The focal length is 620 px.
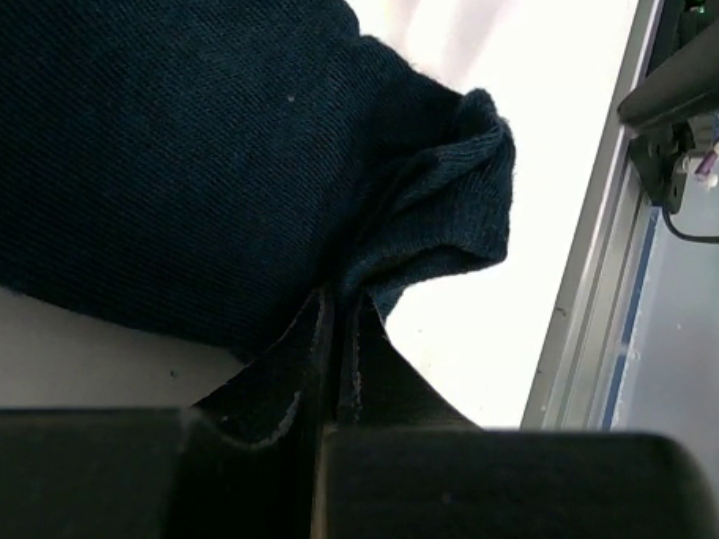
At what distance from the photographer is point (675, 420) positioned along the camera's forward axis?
0.40 meters

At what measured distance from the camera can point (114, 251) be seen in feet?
0.36

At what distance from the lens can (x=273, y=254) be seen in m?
0.13

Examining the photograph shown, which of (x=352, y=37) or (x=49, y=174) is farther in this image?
(x=352, y=37)

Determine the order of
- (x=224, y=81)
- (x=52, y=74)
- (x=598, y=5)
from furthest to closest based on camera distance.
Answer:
(x=598, y=5)
(x=224, y=81)
(x=52, y=74)

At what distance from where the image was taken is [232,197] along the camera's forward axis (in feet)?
0.41

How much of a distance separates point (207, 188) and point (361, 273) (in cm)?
4.0

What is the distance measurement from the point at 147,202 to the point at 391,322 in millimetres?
87

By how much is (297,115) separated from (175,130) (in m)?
0.03

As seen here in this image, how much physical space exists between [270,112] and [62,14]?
0.04 metres

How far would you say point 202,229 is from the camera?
0.12m

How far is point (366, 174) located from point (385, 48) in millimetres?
32

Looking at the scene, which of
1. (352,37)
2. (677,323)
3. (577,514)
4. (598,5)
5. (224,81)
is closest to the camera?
(577,514)

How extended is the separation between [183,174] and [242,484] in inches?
3.18

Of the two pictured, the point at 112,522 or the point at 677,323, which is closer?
the point at 112,522

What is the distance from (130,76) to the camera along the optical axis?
0.347 ft

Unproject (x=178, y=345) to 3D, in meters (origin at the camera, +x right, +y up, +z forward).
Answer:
(-0.037, -0.016, 0.128)

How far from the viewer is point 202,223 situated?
12.0cm

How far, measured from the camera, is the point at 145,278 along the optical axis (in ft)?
0.38

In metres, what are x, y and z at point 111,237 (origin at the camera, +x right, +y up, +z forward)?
(-0.044, 0.006, 0.108)

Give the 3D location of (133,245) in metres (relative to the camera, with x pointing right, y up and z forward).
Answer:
(-0.041, 0.004, 0.112)

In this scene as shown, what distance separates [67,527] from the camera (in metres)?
0.03
